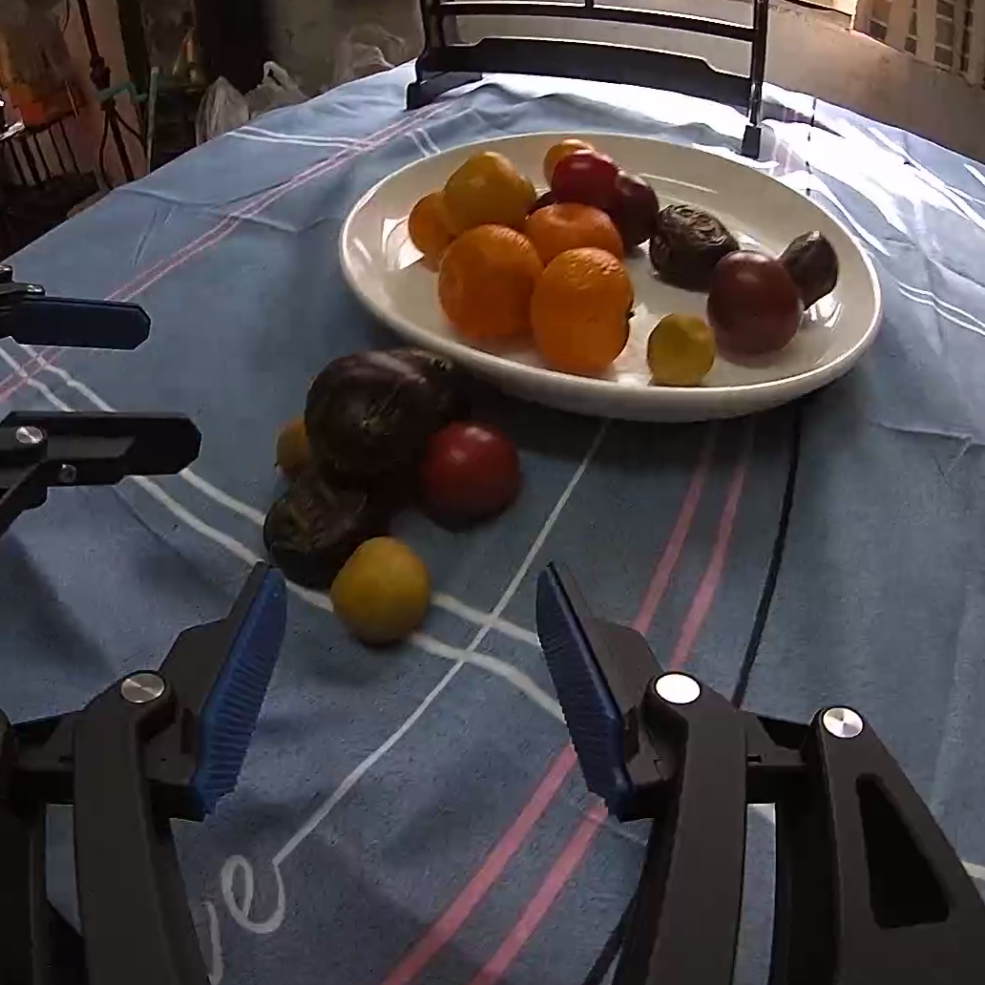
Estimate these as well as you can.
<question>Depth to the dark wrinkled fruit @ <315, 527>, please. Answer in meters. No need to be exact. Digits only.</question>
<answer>0.16</answer>
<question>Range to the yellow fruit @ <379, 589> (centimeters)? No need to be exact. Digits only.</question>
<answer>14</answer>
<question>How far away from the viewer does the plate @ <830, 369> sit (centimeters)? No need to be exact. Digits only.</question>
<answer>16</answer>
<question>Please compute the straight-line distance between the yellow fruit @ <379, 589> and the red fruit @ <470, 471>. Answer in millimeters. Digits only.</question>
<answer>43</answer>
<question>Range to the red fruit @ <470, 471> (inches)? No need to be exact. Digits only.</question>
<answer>7</answer>
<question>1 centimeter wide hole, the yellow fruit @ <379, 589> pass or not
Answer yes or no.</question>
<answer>no</answer>
